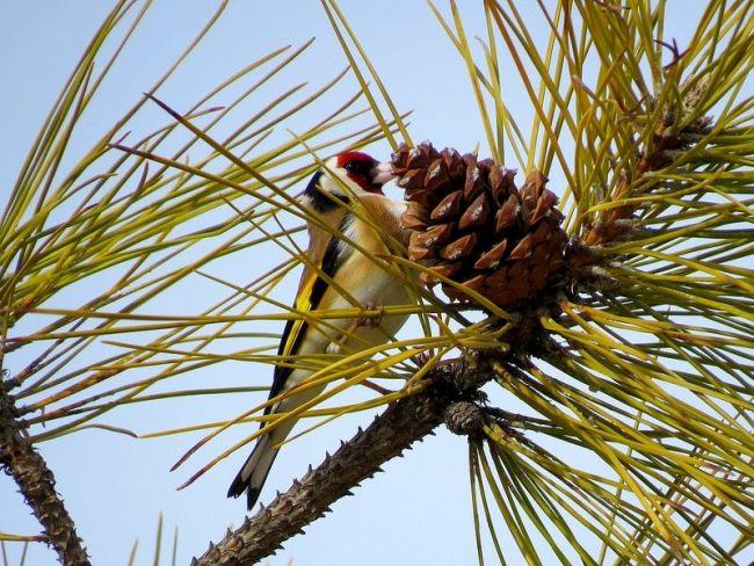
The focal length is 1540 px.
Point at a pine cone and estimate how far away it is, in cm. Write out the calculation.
Location: (480, 225)
Edges: (392, 158), (555, 278)
Size in the image = √((555 − 392)² + (278 − 158)²) = 202 px
True size ≈ 6.2 cm
Distance from the camera = focal length × true size / size in the image = 1540 × 6.2 / 202 = 47.3 cm
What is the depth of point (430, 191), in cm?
47.3
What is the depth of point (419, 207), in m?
0.48
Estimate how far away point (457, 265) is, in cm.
47.2
